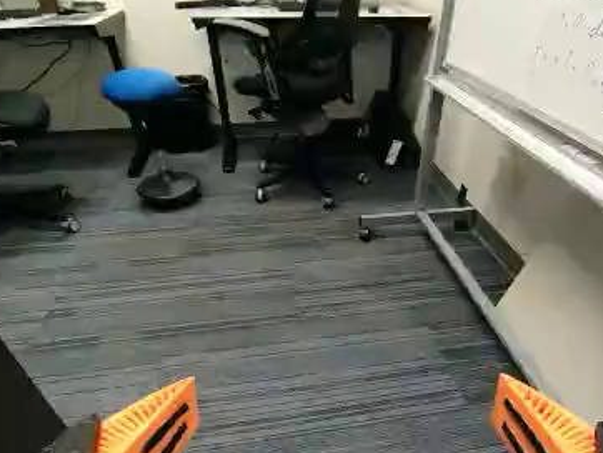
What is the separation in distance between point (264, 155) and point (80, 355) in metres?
1.664

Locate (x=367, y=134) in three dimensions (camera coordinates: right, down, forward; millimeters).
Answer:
(465, -630, 2886)

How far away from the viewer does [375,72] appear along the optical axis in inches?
110.43

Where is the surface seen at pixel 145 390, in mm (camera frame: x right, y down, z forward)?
(-467, 491, 1166)

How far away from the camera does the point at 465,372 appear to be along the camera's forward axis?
1.147m

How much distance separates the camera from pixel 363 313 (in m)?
1.406

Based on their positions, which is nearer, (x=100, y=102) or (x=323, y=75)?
(x=323, y=75)

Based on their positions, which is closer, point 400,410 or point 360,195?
point 400,410

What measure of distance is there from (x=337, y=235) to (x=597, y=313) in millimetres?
1124

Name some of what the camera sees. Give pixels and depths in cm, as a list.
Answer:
- blue stool (142, 84): 185.0 cm

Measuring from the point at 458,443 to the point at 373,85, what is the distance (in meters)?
2.429

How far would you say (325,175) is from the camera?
8.004ft

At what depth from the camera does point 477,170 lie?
1.824m

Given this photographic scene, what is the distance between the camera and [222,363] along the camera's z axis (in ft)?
4.069

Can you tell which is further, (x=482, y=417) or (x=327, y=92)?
(x=327, y=92)

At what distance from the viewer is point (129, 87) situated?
184.1cm

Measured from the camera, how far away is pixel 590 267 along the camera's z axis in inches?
37.59

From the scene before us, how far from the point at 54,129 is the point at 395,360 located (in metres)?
2.757
